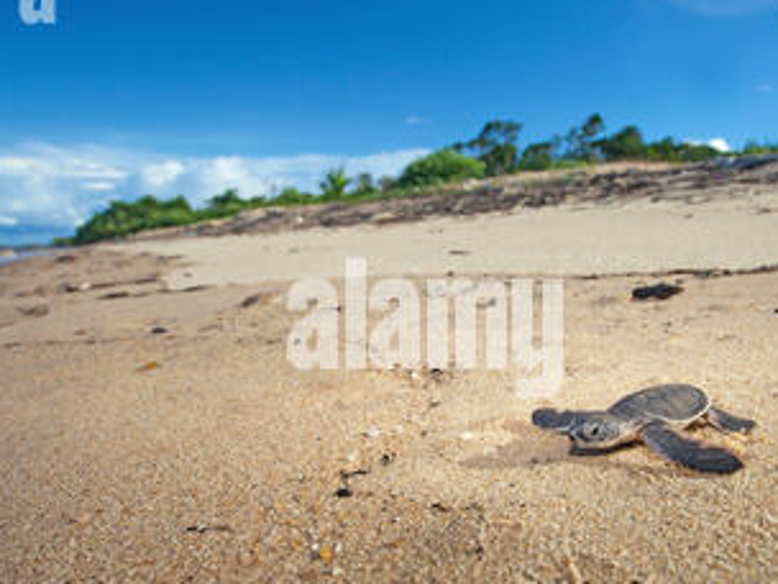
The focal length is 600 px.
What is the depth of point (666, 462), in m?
0.242
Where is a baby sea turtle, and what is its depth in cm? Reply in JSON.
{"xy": [651, 426], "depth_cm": 24.6}
